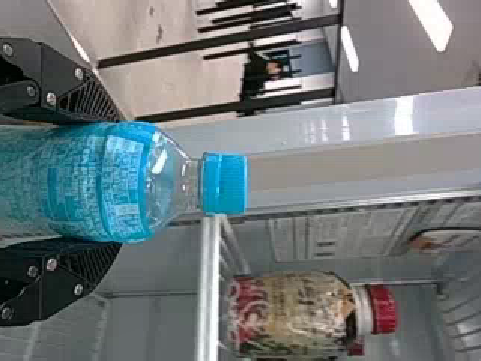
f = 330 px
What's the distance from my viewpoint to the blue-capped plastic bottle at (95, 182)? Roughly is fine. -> roughly 6 inches
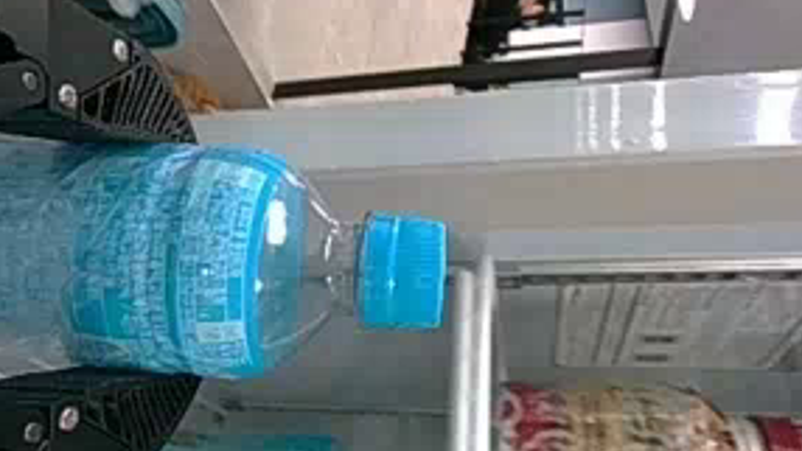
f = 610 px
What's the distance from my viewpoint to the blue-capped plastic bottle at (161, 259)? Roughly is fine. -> roughly 6 inches
